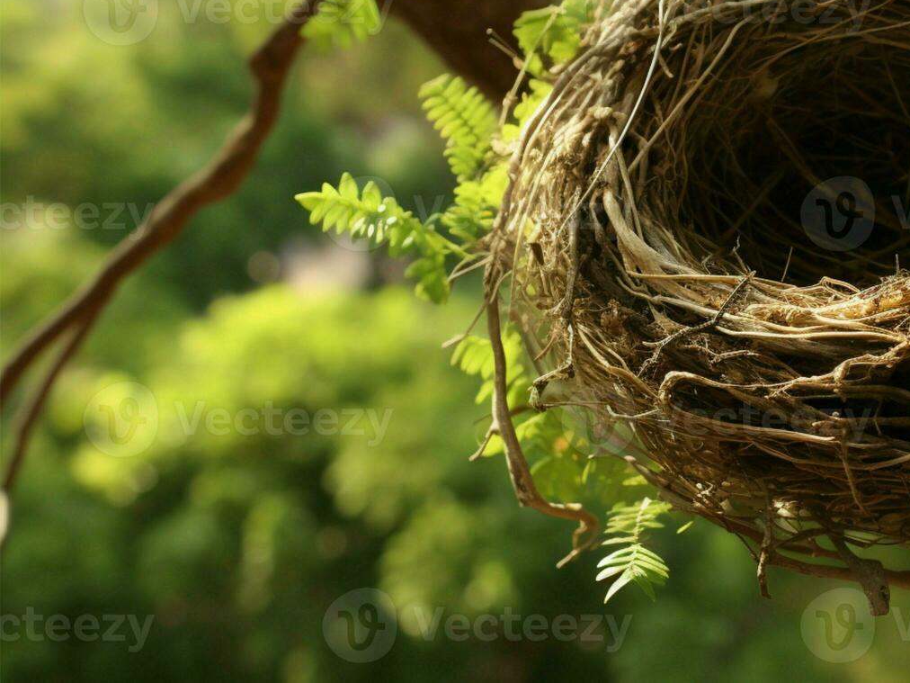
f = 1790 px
In reality, the small twig seen at (516, 451) is 0.3 cm wide.
distance from the small twig seen at (516, 451) to the green leaflet seen at (385, 229) is roughly 4.0 cm
The estimated depth of the small twig seen at (516, 451) from the camera is 26.2 cm.
